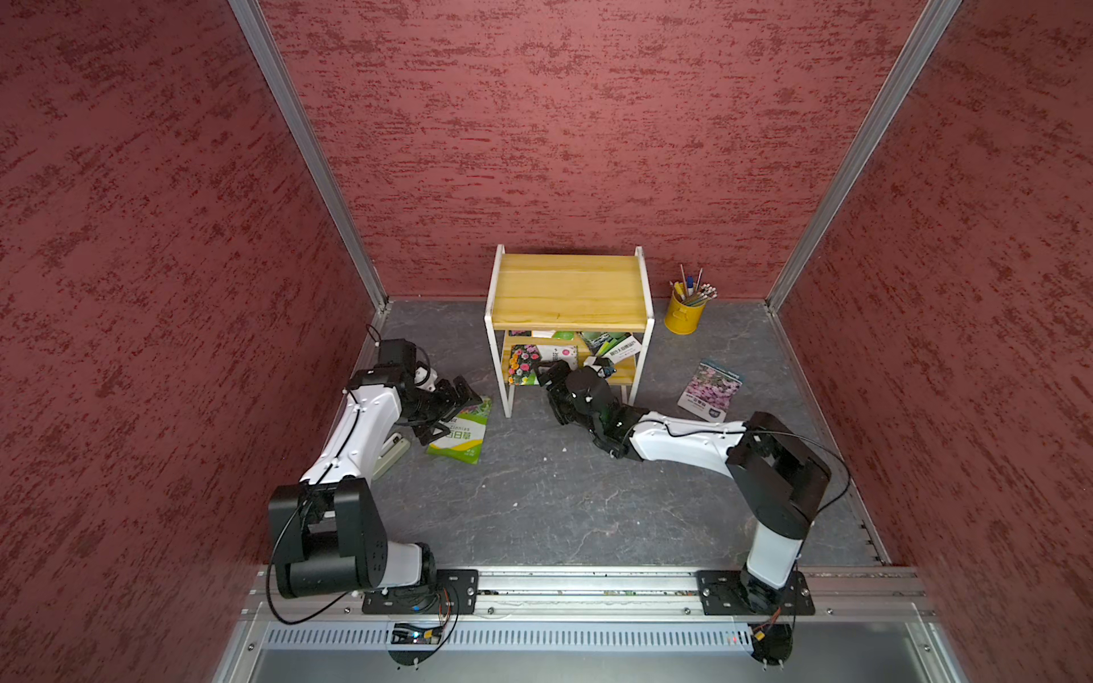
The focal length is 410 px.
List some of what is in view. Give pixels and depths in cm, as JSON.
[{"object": "yellow pen cup", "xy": [685, 313], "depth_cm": 108.8}]
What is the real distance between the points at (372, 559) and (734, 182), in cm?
101.6
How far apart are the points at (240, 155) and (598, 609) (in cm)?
102.5
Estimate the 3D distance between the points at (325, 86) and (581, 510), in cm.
100.0
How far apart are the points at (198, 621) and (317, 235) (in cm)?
75.5
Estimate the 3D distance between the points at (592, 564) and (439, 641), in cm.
29.5
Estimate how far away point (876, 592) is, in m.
0.78
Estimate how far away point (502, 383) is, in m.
0.86
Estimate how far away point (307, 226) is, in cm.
92.1
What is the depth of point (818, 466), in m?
0.50
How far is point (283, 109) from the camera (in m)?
0.83
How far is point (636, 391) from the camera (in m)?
0.88
